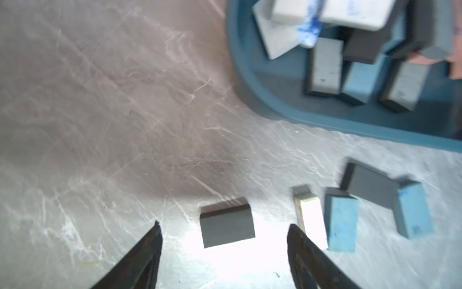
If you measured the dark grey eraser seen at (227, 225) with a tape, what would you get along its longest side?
Lengthwise, the dark grey eraser seen at (227, 225) comes in at around 4.5 cm.
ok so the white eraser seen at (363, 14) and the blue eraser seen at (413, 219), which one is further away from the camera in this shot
Checking the white eraser seen at (363, 14) against the blue eraser seen at (413, 219), the farther from the camera turns out to be the blue eraser.
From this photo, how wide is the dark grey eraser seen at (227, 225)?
To grasp the dark grey eraser seen at (227, 225), the gripper must open about 2.9 cm.
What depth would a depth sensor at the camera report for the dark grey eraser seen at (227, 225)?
From the lens, the dark grey eraser seen at (227, 225) is about 14.0 cm away.
